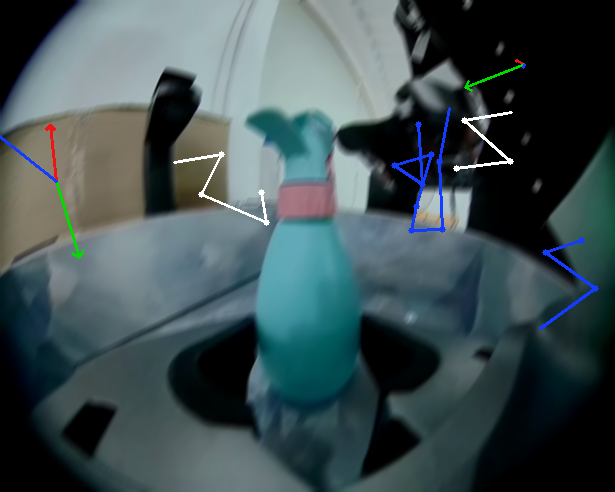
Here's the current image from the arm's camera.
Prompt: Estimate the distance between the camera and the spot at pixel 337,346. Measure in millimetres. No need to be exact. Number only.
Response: 63

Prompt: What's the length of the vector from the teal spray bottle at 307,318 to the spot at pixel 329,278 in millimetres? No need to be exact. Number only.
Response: 20

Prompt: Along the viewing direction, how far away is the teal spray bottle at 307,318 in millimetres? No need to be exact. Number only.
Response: 60

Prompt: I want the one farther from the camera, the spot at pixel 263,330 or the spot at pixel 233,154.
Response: spot at pixel 233,154

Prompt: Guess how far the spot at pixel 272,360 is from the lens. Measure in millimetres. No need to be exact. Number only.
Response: 67

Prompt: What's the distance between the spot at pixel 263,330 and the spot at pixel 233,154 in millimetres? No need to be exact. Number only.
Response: 387

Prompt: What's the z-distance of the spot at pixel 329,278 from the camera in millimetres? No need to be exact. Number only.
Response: 62

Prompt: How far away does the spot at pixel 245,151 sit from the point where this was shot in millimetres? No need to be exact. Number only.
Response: 324

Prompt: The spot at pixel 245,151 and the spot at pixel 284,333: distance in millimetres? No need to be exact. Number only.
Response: 417

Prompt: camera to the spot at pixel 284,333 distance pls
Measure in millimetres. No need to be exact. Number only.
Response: 61

